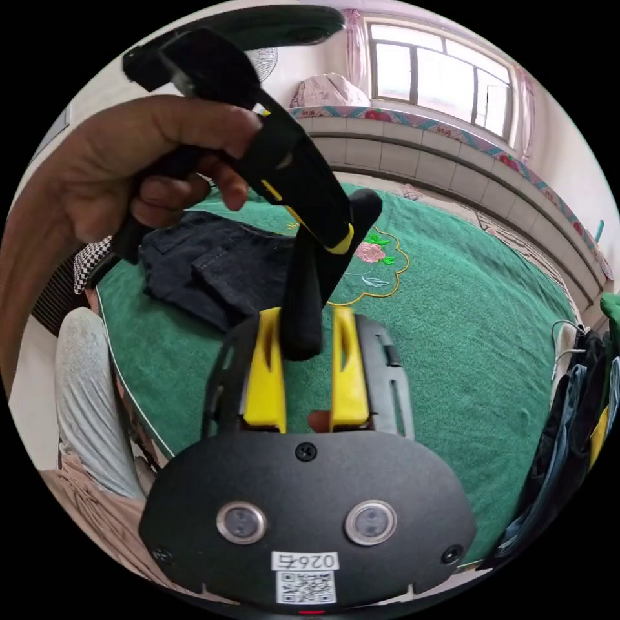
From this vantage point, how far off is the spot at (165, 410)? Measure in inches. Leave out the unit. 9.6
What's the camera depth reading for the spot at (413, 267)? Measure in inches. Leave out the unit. 15.7
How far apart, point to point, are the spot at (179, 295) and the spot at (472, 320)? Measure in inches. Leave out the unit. 27.3
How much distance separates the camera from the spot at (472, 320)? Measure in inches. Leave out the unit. 12.0
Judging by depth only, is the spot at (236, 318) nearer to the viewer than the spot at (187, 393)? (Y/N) N
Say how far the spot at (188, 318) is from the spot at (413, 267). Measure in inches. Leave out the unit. 21.4
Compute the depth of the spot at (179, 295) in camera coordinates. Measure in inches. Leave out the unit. 15.4
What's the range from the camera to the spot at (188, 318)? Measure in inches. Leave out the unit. 14.2
